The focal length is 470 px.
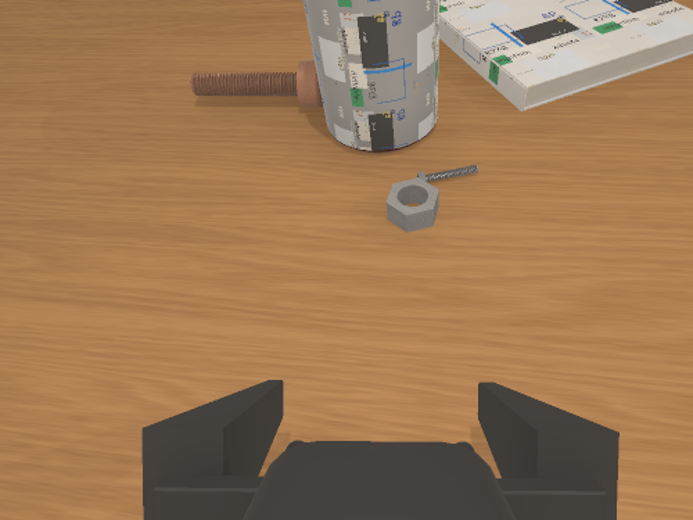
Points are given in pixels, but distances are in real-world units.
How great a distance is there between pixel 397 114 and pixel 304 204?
0.075 m

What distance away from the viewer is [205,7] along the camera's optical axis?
1.542ft

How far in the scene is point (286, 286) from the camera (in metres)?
0.241

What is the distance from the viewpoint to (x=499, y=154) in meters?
0.282

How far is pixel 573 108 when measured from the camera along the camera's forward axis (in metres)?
0.301

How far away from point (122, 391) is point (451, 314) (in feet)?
0.496

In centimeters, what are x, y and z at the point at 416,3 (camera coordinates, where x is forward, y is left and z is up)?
(23.0, -3.5, 12.6)

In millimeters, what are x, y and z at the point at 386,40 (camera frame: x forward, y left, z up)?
(238, -21, 111)

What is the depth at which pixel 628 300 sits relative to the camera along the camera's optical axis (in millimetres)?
208

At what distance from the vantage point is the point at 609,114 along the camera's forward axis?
0.962ft

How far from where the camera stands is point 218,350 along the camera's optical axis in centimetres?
22.3

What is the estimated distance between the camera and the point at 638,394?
0.181 m
